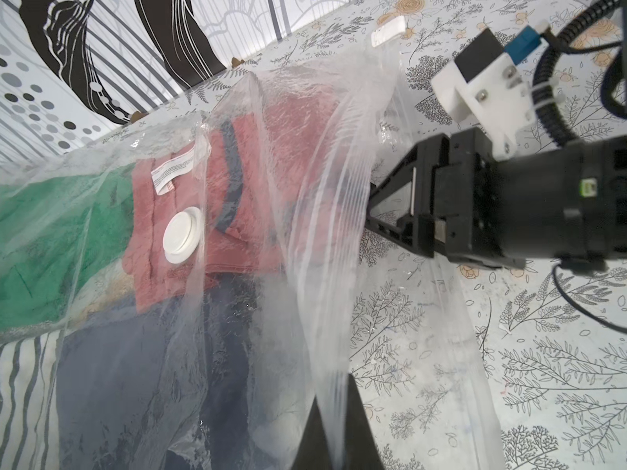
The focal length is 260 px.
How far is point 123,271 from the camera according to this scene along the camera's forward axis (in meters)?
0.271

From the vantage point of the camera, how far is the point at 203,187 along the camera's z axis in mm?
273

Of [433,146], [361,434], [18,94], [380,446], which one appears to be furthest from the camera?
[18,94]

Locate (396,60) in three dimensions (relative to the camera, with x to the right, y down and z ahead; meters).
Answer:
(0.097, -0.189, 0.300)

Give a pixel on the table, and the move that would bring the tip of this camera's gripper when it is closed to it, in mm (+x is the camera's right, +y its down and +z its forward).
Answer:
[563,386], offset (178, 55, 87)

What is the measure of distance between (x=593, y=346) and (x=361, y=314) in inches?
6.95

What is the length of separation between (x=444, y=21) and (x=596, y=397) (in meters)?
0.410

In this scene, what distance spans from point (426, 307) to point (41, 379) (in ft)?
1.212

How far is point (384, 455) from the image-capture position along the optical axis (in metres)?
0.195

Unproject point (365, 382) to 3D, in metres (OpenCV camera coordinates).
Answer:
(0.044, 0.114, 0.216)

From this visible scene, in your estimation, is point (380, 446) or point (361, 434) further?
point (380, 446)

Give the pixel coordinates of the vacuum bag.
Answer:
(318,163)

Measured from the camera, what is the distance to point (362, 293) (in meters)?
0.241

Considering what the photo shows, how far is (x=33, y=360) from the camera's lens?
28.5 cm

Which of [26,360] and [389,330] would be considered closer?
[389,330]

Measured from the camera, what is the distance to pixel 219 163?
0.922 ft

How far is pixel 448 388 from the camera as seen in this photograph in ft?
0.655

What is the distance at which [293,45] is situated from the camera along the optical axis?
39.0 cm

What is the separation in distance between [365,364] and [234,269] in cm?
13.5
